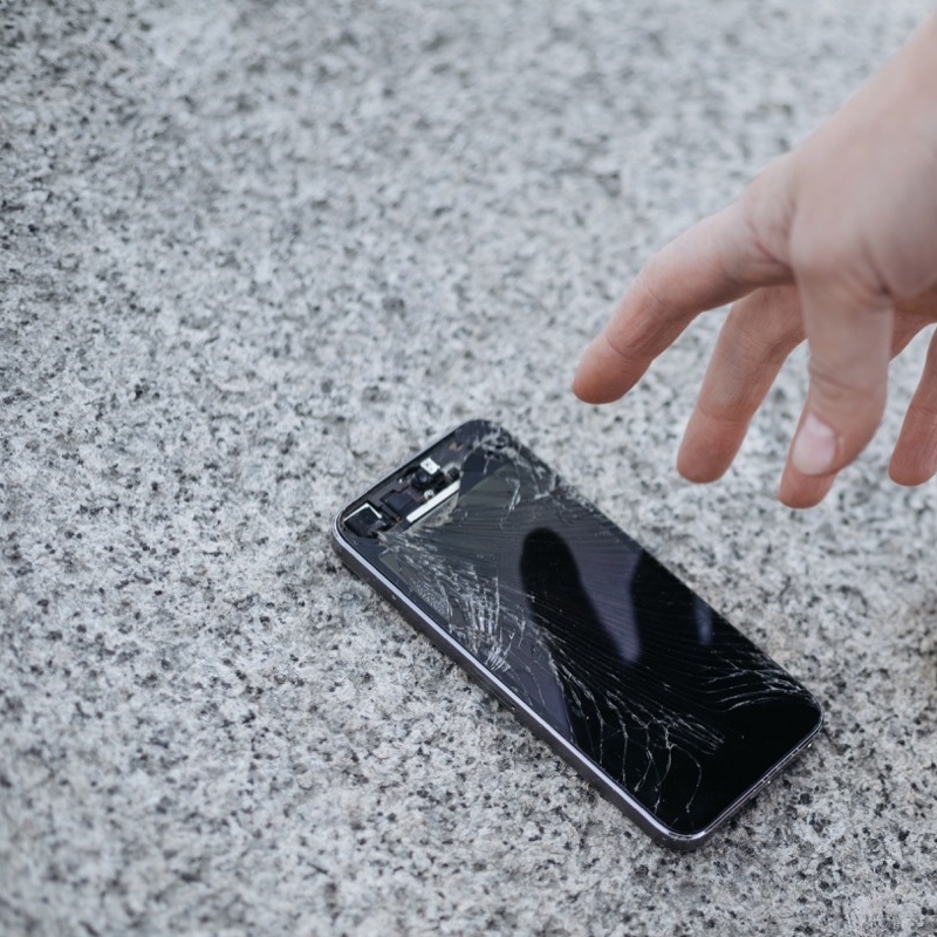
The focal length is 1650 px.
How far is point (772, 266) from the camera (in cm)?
38.3
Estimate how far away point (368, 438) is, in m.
0.464
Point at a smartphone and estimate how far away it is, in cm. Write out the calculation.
Location: (578, 631)
Edges: (388, 474), (763, 782)
Apparent span = √((763 − 388)² + (782 − 474)²) = 485 px
Real span ≈ 12.6 cm
Distance = focal length × real span ÷ apparent span = 1650 × 12.6 ÷ 485 = 42.9 cm
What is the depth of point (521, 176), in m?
0.530
